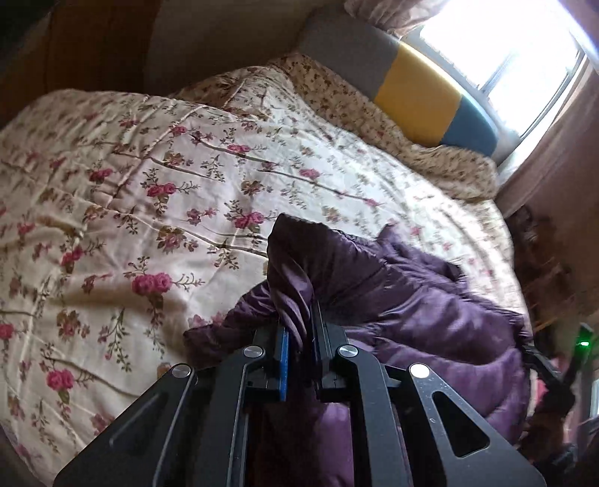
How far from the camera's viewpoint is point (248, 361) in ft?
0.23

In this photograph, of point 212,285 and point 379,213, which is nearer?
point 212,285

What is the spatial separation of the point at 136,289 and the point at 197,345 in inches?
2.60

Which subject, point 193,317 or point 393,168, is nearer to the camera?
point 193,317

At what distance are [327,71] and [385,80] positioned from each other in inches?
9.39

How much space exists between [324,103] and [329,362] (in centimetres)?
93.2

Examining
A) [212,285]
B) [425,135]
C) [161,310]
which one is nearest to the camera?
[161,310]

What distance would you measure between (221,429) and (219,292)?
0.14 meters

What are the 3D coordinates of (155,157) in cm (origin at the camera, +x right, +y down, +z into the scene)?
(-16.3, -10.5, 21.3)

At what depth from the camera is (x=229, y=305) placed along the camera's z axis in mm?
170

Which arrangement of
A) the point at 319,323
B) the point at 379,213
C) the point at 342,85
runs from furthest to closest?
the point at 342,85 > the point at 379,213 > the point at 319,323

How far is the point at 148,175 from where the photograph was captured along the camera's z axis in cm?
20.0

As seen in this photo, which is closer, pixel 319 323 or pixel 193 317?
pixel 319 323

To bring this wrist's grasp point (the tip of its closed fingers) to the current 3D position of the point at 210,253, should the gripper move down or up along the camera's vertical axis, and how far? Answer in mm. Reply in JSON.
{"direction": "up", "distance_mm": 31}

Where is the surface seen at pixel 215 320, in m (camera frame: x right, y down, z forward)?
(-0.061, 0.053, 0.159)

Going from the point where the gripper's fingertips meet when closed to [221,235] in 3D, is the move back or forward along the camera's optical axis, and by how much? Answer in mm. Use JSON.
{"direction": "forward", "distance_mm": 75}

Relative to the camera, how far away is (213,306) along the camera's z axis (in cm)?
16.3

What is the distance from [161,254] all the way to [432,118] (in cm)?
111.2

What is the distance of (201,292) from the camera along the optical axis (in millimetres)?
163

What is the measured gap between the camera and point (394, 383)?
63 millimetres

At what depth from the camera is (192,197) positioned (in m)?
0.21

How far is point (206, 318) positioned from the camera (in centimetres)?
15.6

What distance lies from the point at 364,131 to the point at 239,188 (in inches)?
30.76

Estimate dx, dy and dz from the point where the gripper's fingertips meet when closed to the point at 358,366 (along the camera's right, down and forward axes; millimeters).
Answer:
(20, 3, -64)

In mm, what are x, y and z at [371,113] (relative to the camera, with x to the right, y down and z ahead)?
(293, -535, 757)

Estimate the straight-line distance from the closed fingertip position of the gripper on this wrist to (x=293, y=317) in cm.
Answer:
3.0

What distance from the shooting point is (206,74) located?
36.13 inches
